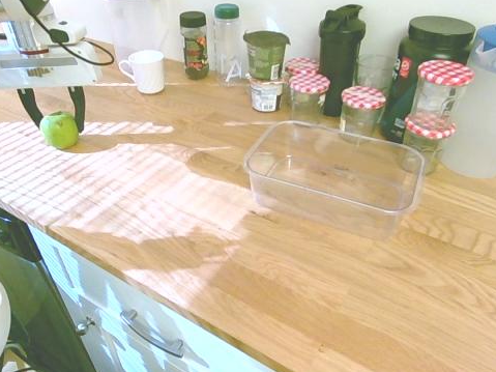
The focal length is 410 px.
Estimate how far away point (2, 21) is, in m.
0.609
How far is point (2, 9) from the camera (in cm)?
58.3
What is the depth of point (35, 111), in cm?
79.2
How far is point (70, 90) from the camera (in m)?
0.763
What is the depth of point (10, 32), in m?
0.679
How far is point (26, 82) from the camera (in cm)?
74.8
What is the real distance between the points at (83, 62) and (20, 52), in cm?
10.8
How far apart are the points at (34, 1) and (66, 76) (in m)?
0.162
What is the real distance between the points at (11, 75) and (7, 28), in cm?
9.3
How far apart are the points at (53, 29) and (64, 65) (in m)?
0.066
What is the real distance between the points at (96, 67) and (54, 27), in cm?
9.4
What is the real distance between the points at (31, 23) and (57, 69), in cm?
8.7
